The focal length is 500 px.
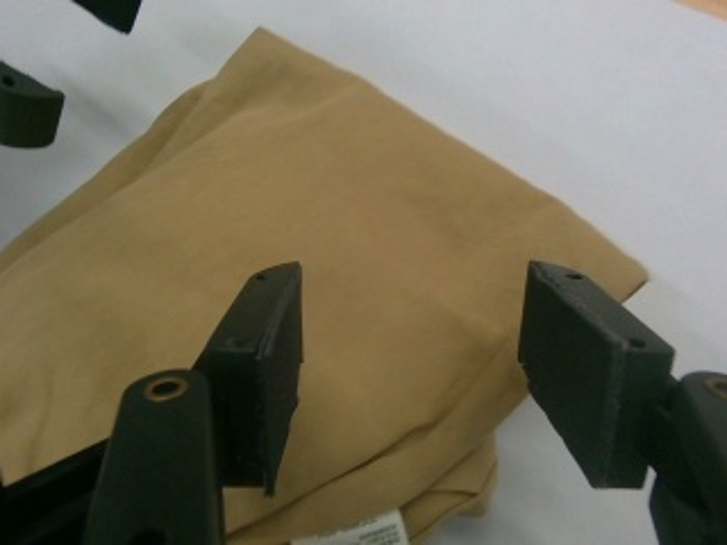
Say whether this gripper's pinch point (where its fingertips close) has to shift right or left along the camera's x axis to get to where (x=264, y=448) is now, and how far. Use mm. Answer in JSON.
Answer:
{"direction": "left", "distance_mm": 24}

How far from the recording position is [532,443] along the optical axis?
14.6 centimetres

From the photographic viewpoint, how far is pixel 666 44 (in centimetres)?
21.8

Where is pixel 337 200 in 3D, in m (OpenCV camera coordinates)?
(-0.009, -0.025, 0.172)

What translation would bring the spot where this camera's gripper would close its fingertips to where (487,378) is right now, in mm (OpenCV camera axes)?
(22, 21, 14)

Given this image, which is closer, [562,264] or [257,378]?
[257,378]

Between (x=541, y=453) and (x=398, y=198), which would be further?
(x=398, y=198)

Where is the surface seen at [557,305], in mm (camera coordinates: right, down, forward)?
(34, 6, 86)

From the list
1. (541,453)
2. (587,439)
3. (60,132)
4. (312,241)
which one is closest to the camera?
(587,439)

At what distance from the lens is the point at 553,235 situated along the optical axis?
15.6 centimetres

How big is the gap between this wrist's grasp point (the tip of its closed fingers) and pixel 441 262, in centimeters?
4.7

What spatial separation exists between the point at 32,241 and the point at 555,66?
22.9 centimetres

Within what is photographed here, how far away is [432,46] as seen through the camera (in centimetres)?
23.4

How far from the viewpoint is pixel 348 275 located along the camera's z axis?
157 mm

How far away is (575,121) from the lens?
203mm

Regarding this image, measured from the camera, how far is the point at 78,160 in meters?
0.226

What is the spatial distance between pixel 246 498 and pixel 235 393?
0.182 ft

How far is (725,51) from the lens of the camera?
0.211m

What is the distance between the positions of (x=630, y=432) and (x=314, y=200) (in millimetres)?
126

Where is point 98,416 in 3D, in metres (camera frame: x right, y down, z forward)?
(-0.074, 0.040, 0.138)

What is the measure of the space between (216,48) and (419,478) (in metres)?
0.227

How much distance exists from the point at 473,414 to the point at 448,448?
0.010 metres

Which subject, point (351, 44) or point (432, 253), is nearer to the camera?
point (432, 253)

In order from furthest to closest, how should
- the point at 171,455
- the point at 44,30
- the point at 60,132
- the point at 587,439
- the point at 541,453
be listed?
the point at 44,30, the point at 60,132, the point at 541,453, the point at 587,439, the point at 171,455

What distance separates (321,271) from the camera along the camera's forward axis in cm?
16.0

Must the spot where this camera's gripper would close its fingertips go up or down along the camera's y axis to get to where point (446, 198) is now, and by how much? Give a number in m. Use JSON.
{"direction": "up", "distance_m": 0.032}
